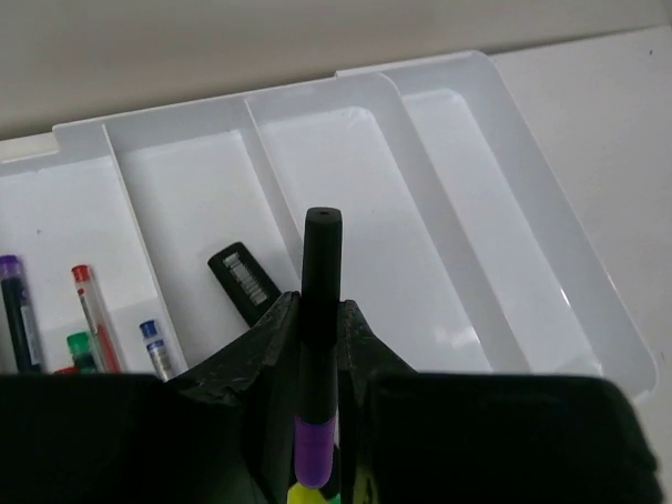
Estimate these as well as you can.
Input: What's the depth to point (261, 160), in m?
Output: Roughly 0.276 m.
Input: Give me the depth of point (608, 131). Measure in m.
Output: I'd estimate 0.416 m.
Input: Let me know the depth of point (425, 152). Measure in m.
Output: Roughly 0.290 m.
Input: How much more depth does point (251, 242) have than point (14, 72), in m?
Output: Roughly 0.062 m farther from the camera.
